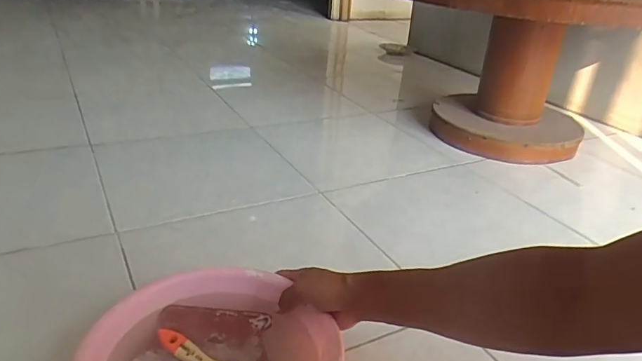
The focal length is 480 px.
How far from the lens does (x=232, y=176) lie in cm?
106.7

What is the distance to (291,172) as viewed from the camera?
1110 mm

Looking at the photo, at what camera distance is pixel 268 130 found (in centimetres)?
134.1

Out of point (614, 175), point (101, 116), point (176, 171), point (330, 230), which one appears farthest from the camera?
point (101, 116)

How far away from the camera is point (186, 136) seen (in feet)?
4.10

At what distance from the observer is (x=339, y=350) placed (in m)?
0.53

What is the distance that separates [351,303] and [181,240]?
0.41m

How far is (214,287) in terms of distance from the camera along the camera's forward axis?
620 mm

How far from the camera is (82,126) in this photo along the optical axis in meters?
1.25

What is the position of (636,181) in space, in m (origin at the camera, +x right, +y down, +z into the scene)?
(0.775, 0.004, 1.146)

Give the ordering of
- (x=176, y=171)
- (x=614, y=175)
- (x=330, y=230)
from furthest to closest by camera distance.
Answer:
(x=614, y=175) > (x=176, y=171) > (x=330, y=230)

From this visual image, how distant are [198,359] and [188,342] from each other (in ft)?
0.09

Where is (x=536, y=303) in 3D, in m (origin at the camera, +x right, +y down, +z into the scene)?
(0.179, 0.103, 0.386)

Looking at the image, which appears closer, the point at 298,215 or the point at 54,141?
the point at 298,215

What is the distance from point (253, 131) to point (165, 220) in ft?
1.62

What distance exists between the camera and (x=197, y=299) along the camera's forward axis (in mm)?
612

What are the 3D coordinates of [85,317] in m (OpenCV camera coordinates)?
(-0.317, 0.186, 0.646)

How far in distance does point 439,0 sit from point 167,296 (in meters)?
0.75

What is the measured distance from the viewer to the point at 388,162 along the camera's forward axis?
1207 mm

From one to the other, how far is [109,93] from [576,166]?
1322mm

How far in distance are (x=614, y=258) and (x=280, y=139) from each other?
1.01 metres

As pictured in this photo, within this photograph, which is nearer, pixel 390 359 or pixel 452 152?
pixel 390 359

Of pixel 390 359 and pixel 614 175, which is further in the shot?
pixel 614 175
